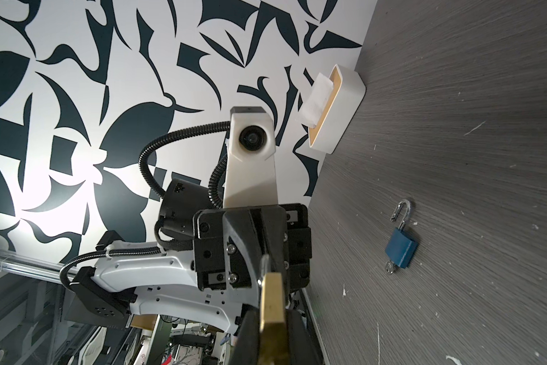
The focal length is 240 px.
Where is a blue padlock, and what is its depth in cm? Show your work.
Position in the image: (401, 248)
Opposite edges: (398, 267), (409, 200)
Span in the image = sqrt((409 - 398)^2 + (267 - 200)^2) = 68 px
Physical span ≈ 8.2 cm
Distance from the camera = focal length * physical span / span in the image = 240 * 8.2 / 68 = 28.9 cm
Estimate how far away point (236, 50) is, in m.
0.67
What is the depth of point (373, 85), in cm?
51.6
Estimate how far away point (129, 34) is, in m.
0.64
